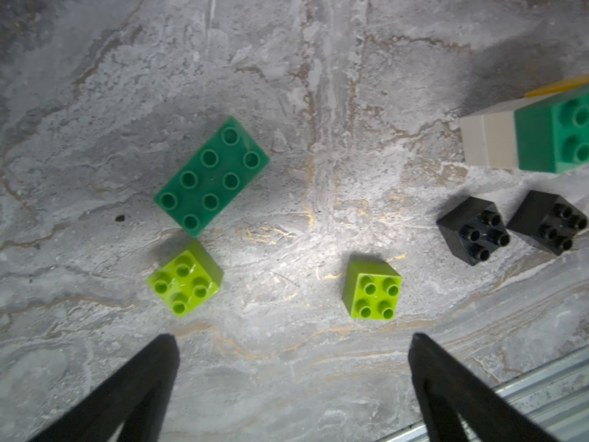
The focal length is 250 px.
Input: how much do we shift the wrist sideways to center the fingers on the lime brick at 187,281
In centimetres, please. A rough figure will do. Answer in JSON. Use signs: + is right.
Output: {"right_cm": -7}
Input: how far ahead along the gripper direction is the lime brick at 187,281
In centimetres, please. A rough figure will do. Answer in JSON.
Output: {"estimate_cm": 5}
